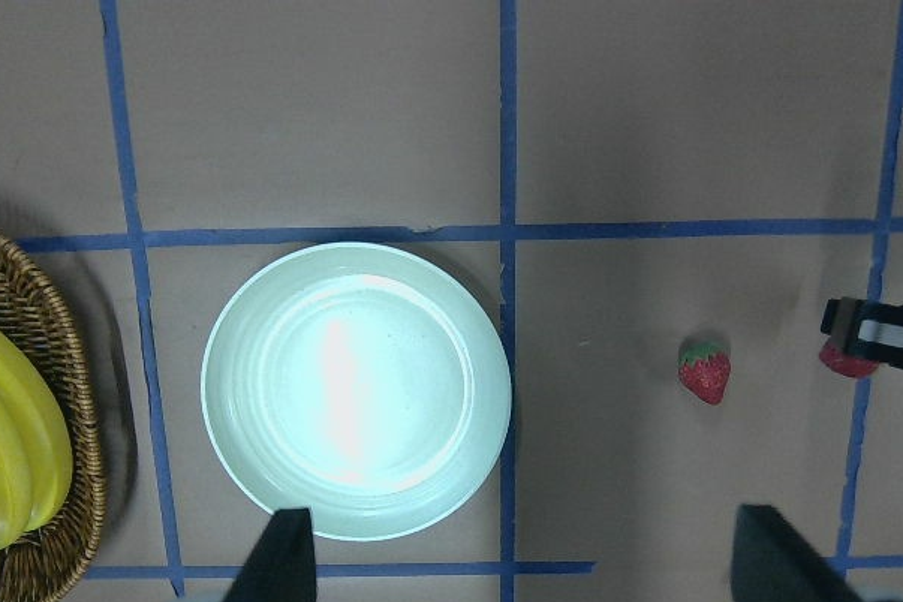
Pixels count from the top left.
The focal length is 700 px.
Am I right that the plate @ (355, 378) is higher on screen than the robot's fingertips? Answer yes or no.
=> Yes.
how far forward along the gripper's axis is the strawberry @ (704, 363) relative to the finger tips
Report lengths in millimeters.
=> Roughly 284 mm.
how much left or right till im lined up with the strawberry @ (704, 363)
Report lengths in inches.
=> 5.0 in right.
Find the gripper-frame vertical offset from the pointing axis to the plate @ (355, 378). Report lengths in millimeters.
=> 39 mm down.
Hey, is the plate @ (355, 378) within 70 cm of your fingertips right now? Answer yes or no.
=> Yes.
